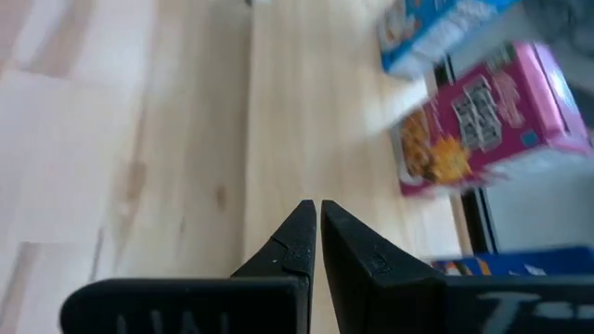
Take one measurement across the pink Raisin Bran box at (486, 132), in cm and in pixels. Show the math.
Physical size ≈ 7.8 cm
Edge pixels: (470, 71), (499, 179)
Apparent size = √((499 - 470)² + (179 - 71)²) = 112 px
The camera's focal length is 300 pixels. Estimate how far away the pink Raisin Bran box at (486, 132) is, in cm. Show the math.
Depth = focal length · physical size / apparent size = 300 · 7.8 / 112 = 20.9 cm
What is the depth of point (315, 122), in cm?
26.4
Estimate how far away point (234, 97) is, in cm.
29.6
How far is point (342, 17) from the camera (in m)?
0.33
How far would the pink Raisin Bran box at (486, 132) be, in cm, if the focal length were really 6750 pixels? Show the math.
Depth = focal length · physical size / apparent size = 6750 · 7.8 / 112 = 470.1 cm
